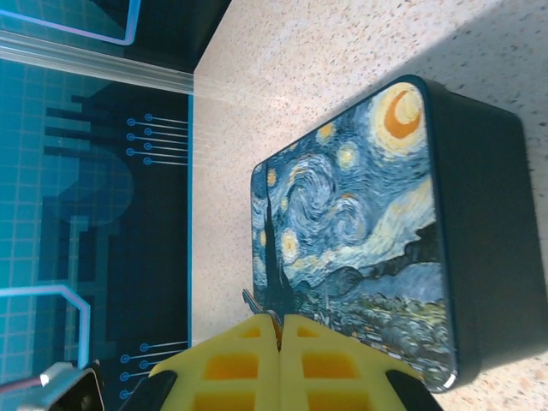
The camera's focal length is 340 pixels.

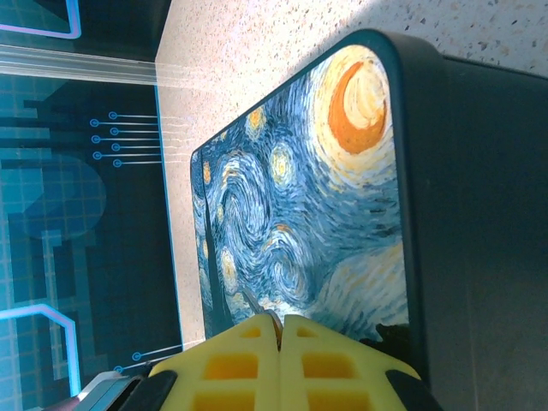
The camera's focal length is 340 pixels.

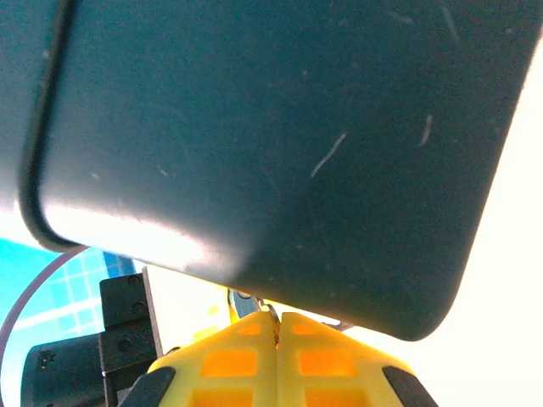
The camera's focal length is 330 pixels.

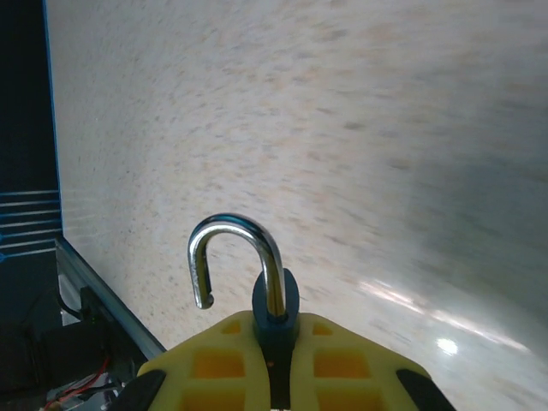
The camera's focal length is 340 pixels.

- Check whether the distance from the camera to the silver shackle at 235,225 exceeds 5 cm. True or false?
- true
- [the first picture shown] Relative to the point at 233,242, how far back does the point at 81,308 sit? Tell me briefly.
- 18 cm, approximately.
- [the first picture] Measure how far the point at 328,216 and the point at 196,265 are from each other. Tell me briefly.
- It comes to 57 cm.
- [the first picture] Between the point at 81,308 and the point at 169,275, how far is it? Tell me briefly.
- approx 19 cm
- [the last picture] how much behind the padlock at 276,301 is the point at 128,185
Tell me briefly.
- 24 cm farther.
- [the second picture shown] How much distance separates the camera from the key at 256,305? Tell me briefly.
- Approximately 14 cm.
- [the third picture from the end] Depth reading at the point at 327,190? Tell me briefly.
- 9 cm from the camera.
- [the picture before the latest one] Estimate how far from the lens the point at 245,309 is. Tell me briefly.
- Roughly 12 cm.
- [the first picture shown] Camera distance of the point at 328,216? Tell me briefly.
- Approximately 18 cm.
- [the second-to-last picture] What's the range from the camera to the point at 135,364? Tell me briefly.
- 16 cm from the camera.
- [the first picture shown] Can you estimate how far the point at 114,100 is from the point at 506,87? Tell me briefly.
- Best guess: 81 cm.
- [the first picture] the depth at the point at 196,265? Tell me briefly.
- About 71 cm from the camera.
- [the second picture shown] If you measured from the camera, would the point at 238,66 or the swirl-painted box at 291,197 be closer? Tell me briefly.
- The swirl-painted box at 291,197 sits closer.
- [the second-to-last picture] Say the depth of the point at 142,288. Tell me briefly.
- I'd estimate 17 cm.
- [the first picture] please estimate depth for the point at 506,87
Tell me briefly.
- Looks like 18 cm.
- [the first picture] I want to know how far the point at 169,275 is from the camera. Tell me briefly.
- That's 79 cm.
